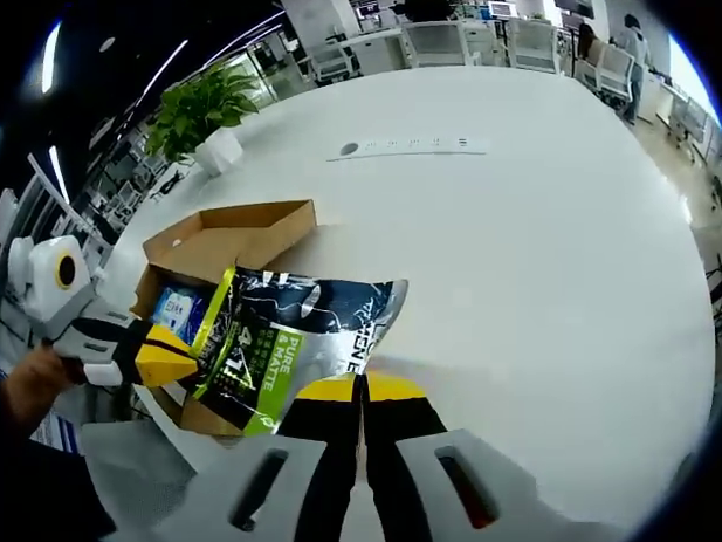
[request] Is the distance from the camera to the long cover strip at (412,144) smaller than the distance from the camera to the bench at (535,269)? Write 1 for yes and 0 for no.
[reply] 0
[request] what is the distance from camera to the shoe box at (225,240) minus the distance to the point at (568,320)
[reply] 0.167 metres.
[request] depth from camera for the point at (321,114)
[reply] 0.605 metres.
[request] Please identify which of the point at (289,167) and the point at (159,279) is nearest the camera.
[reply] The point at (159,279).
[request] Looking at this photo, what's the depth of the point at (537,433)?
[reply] 0.137 metres.
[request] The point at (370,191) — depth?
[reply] 0.350 metres.
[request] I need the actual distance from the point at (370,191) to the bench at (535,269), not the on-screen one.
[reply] 0.247 metres.
